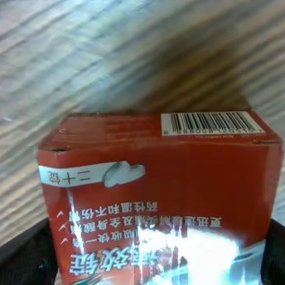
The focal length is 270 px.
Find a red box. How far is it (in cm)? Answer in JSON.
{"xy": [161, 185], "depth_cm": 7.3}
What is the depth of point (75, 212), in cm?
7.5
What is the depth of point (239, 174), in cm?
7.2
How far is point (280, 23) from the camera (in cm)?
9.1
